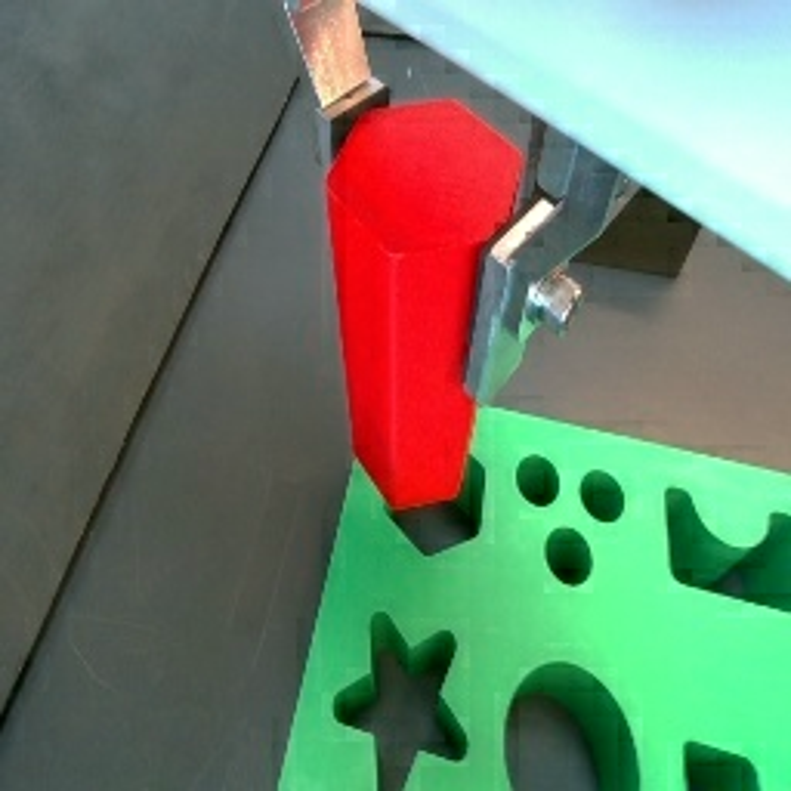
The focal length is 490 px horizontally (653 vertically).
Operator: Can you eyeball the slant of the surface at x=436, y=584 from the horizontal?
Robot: 1 deg
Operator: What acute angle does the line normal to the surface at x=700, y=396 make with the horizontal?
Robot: 90 deg
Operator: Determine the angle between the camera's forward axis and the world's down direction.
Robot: 36 deg
